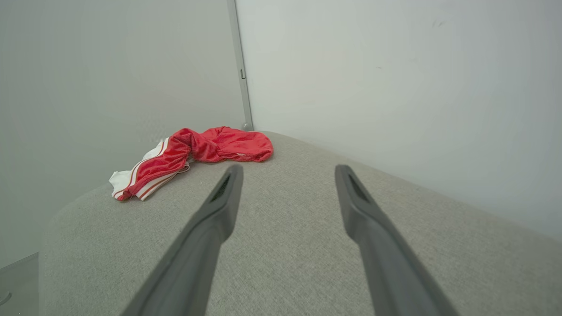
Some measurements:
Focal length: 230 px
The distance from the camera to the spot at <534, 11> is 31.6 cm.
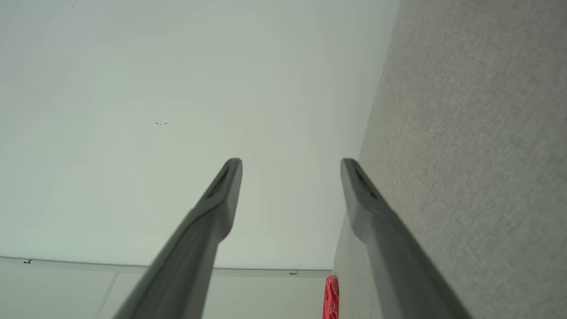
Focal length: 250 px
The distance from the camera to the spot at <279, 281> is 110.6 cm.
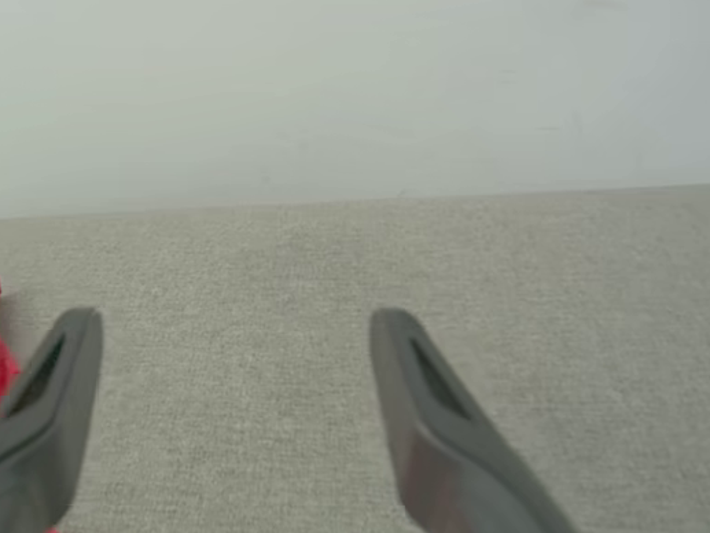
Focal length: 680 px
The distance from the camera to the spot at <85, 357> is 9.0 cm.
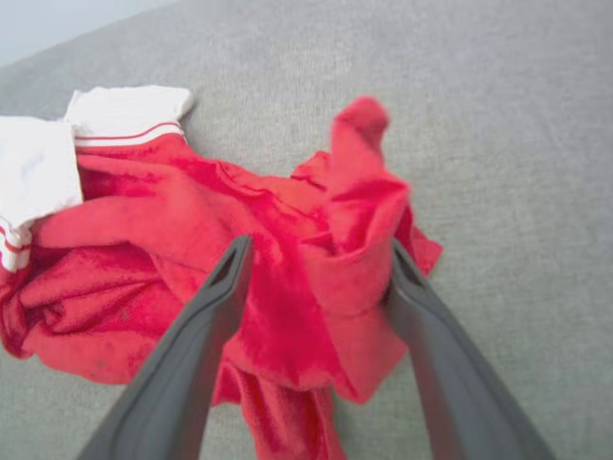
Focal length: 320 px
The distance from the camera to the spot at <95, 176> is 19.1 cm.
